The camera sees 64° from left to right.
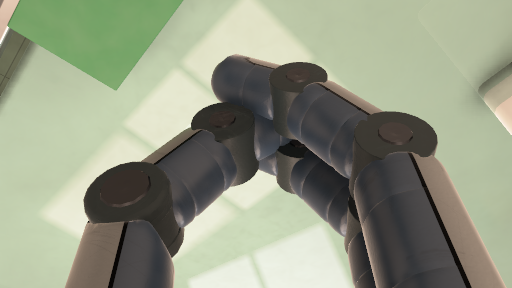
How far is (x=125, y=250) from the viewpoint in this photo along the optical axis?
0.231 ft

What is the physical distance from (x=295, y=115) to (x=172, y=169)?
29mm

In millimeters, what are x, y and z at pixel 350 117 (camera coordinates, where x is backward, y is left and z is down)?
(-81, -19, -5)

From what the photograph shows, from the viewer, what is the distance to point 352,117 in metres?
0.081

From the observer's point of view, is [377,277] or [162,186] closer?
[377,277]

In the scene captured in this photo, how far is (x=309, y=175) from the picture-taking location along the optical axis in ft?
0.325

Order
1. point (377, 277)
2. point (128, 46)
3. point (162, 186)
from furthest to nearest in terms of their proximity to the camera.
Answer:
point (128, 46) → point (162, 186) → point (377, 277)

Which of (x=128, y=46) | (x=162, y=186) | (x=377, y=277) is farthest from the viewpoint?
(x=128, y=46)

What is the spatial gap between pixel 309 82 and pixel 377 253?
0.142 feet

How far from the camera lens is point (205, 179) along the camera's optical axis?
3.51 inches

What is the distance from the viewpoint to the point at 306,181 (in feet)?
0.326

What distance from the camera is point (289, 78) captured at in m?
0.093

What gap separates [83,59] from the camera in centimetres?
50.6

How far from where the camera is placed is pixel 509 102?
1.848 ft

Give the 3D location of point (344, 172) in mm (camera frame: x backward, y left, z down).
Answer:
(-82, -18, 6)

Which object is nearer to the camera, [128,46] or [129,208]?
[129,208]

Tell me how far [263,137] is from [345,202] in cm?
2.5

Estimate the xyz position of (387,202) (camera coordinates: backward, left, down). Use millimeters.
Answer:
(-64, -21, 9)

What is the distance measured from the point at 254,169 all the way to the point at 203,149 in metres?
0.018

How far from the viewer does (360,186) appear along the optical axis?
72 millimetres

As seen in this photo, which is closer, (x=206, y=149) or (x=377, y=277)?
(x=377, y=277)

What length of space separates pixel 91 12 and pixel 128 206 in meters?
0.453
